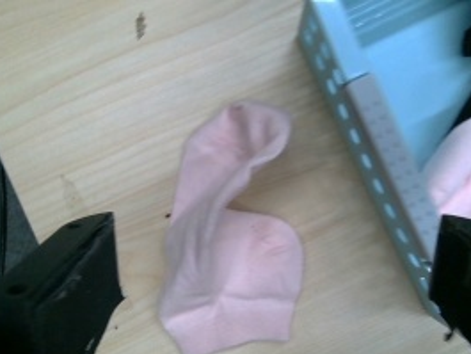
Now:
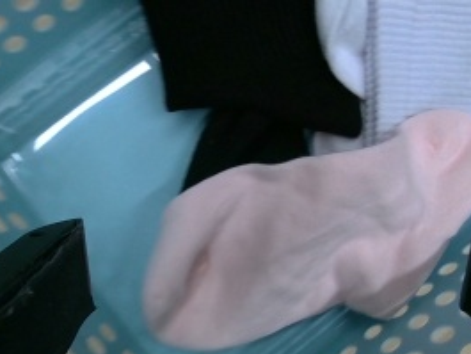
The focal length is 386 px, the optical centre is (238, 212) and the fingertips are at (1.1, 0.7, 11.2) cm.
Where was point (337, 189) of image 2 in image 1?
out of view
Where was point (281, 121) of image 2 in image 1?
out of view
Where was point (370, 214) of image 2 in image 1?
out of view
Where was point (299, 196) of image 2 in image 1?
out of view
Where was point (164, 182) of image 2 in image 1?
[442, 110]
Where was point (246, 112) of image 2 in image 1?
out of view
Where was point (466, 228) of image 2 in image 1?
out of view
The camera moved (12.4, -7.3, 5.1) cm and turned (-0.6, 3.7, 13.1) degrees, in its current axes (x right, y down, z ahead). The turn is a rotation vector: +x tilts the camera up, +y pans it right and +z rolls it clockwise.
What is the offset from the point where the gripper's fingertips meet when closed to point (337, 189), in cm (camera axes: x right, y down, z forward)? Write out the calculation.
Match in image 1: out of view, so can't triangulate
Depth ≈ 15.4 cm
Right of the camera = (x - centre x) · depth / focal length = (337 - 238) · 15.4 / 386 = 3.9 cm
Down from the camera = (y - centre y) · depth / focal length = (189 - 212) · 15.4 / 386 = -0.9 cm
Offset = (right, down, depth) - fingertips = (3.9, -0.9, 15.4) - (1.1, 0.7, 11.2) = (2.8, -1.6, 4.2) cm
Between the fingers? no
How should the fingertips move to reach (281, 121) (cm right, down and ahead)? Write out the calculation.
Match in image 1: out of view, so can't triangulate
Depth ≈ 17.3 cm
Right of the camera = (x - centre x) · depth / focal length = (281 - 238) · 17.3 / 386 = 1.9 cm
Down from the camera = (y - centre y) · depth / focal length = (121 - 212) · 17.3 / 386 = -4.1 cm
Offset = (right, down, depth) - fingertips = (1.9, -4.1, 17.3) - (1.1, 0.7, 11.2) = (0.8, -4.8, 6.1) cm
Between the fingers? no
